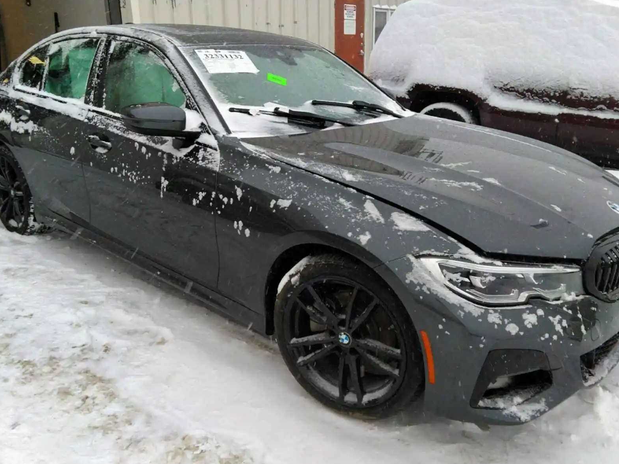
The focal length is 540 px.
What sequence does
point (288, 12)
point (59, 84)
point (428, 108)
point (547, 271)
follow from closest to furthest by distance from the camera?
point (547, 271) < point (59, 84) < point (428, 108) < point (288, 12)

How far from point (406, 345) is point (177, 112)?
1561 mm

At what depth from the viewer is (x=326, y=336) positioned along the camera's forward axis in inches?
92.5

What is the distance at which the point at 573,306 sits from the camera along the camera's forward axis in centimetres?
199

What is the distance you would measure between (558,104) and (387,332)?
437 centimetres

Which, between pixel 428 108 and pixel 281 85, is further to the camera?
pixel 428 108

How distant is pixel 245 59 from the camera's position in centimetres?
312

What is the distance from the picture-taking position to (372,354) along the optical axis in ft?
7.33

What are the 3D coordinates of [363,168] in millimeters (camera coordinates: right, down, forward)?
(233, -276, 2353)

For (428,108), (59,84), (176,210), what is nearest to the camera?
(176,210)

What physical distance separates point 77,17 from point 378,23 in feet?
19.1

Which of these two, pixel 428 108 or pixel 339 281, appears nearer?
pixel 339 281

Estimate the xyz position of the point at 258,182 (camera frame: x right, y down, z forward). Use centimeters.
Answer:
(-23, -23, 247)

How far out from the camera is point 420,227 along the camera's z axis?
2046mm

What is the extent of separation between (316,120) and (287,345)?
46.7 inches

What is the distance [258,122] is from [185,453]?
62.2 inches

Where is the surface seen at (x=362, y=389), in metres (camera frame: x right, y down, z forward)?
(0.23, 0.67, 2.31)

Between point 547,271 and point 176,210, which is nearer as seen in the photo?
point 547,271

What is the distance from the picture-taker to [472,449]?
2.24 metres

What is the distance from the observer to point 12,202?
4.41 m

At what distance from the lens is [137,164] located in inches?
119

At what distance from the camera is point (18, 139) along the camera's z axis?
13.2ft

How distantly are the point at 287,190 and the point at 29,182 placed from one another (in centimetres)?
261
